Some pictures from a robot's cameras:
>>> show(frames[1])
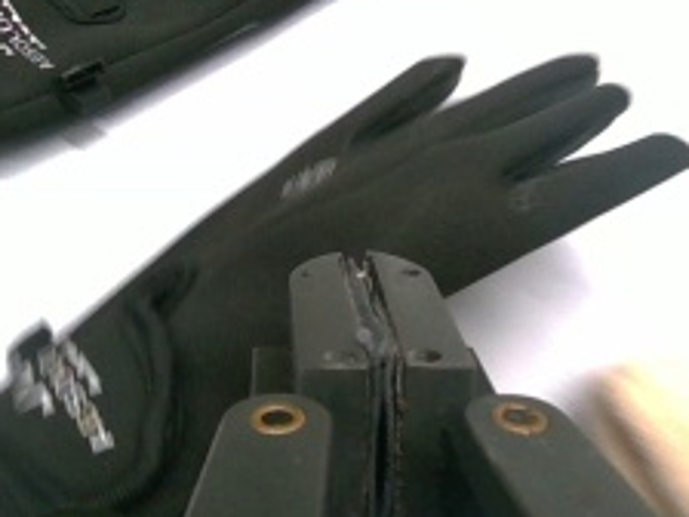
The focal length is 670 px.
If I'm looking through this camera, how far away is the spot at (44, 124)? about 20.7 centimeters
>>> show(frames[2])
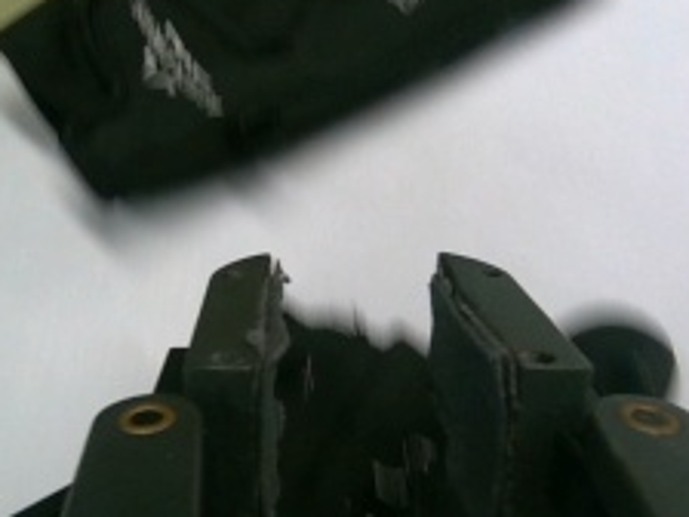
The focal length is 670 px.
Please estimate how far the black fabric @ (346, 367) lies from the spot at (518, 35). about 13.6 centimeters
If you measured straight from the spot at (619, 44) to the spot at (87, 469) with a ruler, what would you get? about 22.0 centimeters
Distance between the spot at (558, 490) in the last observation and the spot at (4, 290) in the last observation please about 15.5 centimeters
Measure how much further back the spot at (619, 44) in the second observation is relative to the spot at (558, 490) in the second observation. about 14.9 centimeters
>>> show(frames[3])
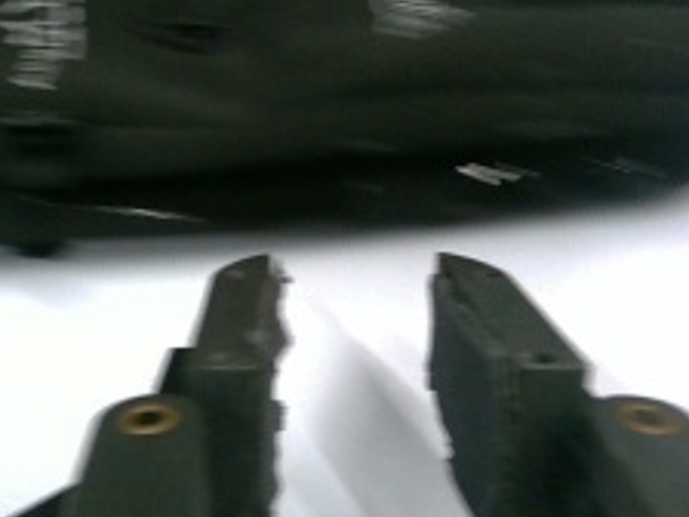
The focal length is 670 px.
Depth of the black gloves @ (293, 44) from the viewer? about 13.0 centimeters
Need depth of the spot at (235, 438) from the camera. about 7.0 centimeters
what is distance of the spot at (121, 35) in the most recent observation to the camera about 12.7 centimeters
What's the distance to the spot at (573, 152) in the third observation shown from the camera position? about 14.3 centimeters
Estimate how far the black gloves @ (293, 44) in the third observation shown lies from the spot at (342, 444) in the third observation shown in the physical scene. about 7.7 centimeters
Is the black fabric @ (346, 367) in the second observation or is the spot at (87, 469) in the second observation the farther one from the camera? the black fabric @ (346, 367) in the second observation
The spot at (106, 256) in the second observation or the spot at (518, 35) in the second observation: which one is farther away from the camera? the spot at (518, 35) in the second observation
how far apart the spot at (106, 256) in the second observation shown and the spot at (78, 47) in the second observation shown about 6.6 centimeters
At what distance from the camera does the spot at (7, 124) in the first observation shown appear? about 19.9 centimeters
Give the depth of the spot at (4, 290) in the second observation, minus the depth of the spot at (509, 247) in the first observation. 2.5 centimeters
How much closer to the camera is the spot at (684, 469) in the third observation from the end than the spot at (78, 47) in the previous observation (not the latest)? 6.5 centimeters
